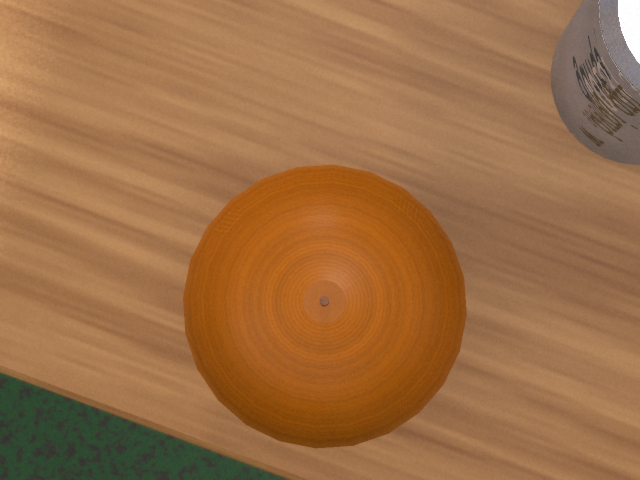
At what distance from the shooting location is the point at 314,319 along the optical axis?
60.8cm

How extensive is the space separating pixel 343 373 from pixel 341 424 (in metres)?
0.018

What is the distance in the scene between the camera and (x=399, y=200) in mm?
629

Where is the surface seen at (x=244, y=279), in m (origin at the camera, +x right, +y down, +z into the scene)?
(-0.020, 0.011, 0.615)

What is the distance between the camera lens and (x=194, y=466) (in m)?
1.548

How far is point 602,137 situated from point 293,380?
0.380 feet

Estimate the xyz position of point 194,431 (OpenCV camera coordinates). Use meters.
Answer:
(-0.038, 0.058, 0.681)

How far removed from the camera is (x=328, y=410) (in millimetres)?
617

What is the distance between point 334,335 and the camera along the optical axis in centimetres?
60.9

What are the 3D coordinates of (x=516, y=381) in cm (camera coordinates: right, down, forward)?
(5.9, 4.3, 68.1)

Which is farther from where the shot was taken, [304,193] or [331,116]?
[331,116]

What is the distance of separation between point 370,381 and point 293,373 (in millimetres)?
21

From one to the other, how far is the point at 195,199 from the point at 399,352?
102mm

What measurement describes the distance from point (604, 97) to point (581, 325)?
0.348ft

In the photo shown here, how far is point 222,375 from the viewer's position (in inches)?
24.59

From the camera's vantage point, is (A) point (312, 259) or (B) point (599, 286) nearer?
(A) point (312, 259)

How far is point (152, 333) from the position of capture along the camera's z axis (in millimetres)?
683

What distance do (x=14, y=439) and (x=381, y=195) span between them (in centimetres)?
96.2

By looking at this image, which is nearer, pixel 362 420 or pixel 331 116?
pixel 362 420

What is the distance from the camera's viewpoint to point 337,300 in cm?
60.9

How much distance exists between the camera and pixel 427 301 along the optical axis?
618 mm
